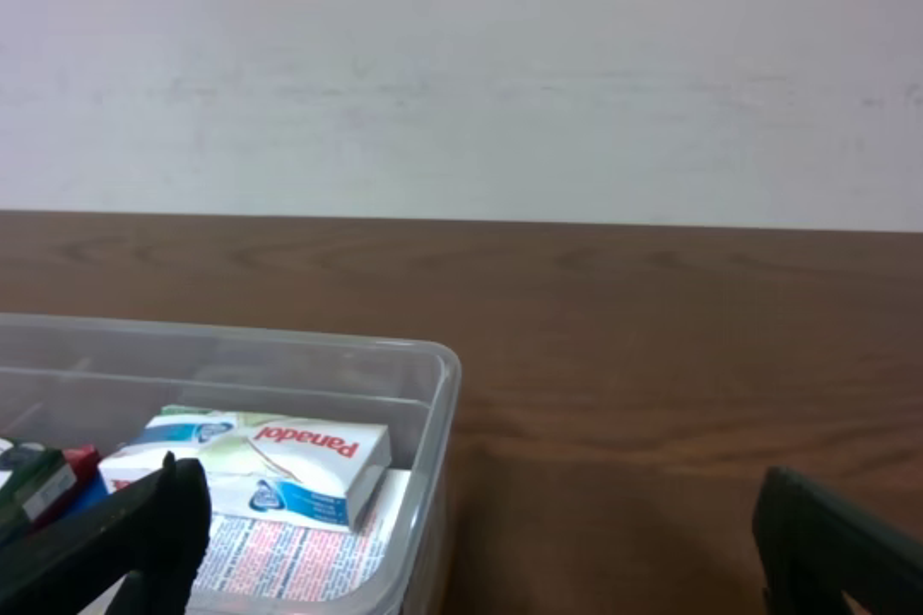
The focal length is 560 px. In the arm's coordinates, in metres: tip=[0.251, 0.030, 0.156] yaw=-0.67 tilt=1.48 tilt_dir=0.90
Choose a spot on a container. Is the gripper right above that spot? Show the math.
Container: pixel (53, 381)
Where the gripper would land: below the image
Gap right in the image ≈ -0.235 m
Gap up in the image ≈ 0.168 m
Image right, in the arm's axes = (cos(yaw), sin(yaw)) = (cos(-0.67), sin(-0.67)) = (0.784, -0.621)
Image up, in the arm's axes = (-sin(yaw), cos(yaw)) = (0.621, 0.784)
Move = gap right · image right + gap up · image up = -0.235 · (0.784, -0.621) + 0.168 · (0.621, 0.784) = (-0.080, 0.278) m
New position = tip + move = (0.251, 0.030) + (-0.080, 0.278) = (0.171, 0.308) m
Distance to move = √((-0.080)² + 0.278²) = 0.289 m
Lined up (within 0.02 m)? 0.289 ≥ 0.02, so no
